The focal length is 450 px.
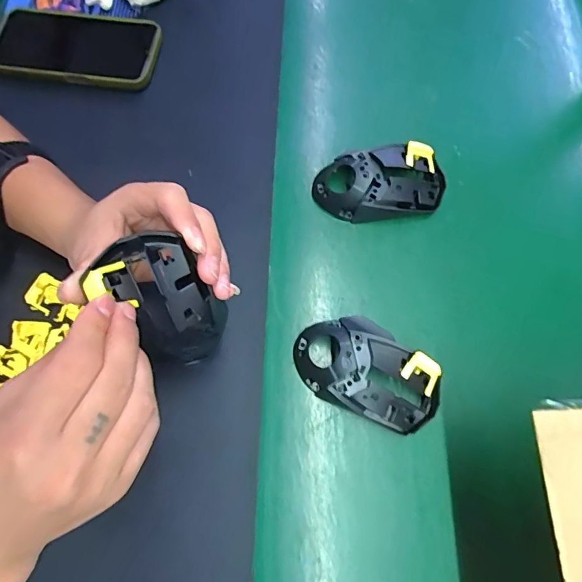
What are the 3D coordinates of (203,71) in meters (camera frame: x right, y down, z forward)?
(-0.082, -0.206, 0.412)

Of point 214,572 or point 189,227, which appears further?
point 214,572

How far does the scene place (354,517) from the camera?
340mm

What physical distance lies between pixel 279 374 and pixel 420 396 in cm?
11.2

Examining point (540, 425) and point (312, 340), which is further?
point (312, 340)

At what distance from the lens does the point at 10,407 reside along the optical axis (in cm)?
19.0

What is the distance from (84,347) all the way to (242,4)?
0.41 m

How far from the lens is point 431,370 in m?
0.35

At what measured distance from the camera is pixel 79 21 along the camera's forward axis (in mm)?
445

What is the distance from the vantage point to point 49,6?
46.7 centimetres

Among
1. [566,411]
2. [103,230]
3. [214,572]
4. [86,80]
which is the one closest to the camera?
[566,411]

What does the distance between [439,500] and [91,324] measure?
11.29 inches

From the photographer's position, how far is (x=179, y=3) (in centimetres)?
46.2

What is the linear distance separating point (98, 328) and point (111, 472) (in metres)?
0.07

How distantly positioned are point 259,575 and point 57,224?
11.42 inches

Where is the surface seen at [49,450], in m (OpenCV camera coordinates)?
(-0.102, 0.068, 0.190)

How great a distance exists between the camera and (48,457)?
19.0 cm

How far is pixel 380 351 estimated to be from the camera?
34.7 cm

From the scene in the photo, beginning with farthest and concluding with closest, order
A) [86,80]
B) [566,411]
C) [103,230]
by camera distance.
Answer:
[86,80], [103,230], [566,411]

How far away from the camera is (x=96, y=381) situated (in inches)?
8.10

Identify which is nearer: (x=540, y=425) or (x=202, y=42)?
(x=540, y=425)

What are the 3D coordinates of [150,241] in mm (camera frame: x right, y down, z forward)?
(-77, -27, 242)

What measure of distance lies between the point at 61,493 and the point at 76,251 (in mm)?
155
